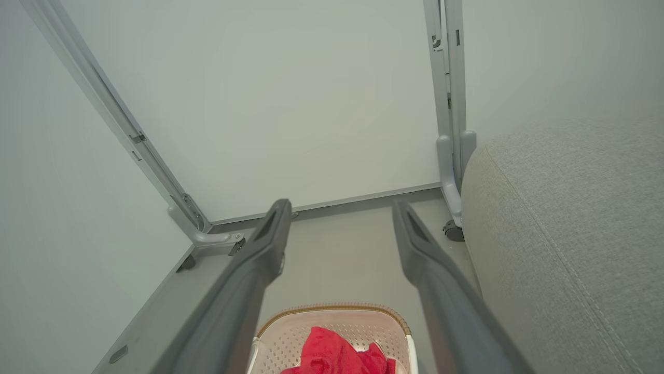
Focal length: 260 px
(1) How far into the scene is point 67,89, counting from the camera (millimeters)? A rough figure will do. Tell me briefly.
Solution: Along the camera's viewing axis, point 67,89 is 652 mm out.
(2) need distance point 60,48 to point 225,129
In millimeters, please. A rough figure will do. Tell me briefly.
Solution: Measured in 3D, the distance from point 60,48 to point 225,129 is 476 mm.
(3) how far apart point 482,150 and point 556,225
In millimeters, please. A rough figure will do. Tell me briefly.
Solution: As the crow flies, point 482,150 to point 556,225 is 230 mm.
